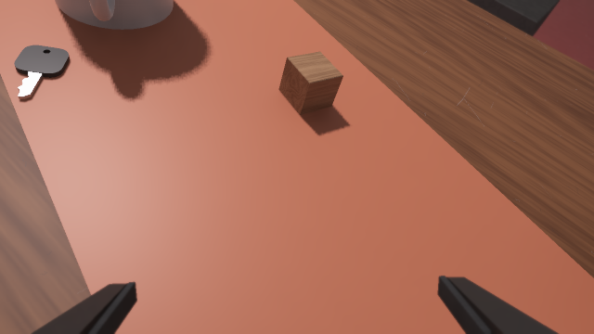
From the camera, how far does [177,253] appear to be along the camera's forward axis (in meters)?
0.189

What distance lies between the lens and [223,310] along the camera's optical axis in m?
0.177

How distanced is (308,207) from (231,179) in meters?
0.046

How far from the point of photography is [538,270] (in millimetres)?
233

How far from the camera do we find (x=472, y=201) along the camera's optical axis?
25.7 centimetres

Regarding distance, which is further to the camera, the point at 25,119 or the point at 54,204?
the point at 25,119

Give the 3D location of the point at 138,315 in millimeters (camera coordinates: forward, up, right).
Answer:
(167, -62, -66)

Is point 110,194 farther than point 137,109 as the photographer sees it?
No

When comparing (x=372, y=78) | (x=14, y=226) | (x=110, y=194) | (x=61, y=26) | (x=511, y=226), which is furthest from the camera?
(x=372, y=78)

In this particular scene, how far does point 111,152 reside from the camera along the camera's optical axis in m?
0.217

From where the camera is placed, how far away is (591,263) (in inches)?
9.74

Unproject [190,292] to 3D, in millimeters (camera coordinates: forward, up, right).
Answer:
(178, -56, -47)

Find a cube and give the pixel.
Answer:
[310, 82]

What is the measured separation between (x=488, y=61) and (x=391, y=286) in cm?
28.2

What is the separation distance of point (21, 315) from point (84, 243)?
0.036 metres

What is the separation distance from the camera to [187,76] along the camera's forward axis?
10.70 inches

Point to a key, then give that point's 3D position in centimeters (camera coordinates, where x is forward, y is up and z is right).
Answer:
[39, 66], at (24.2, 6.1, -15.5)

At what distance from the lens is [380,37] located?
370 millimetres

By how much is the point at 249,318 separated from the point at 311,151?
4.40 inches
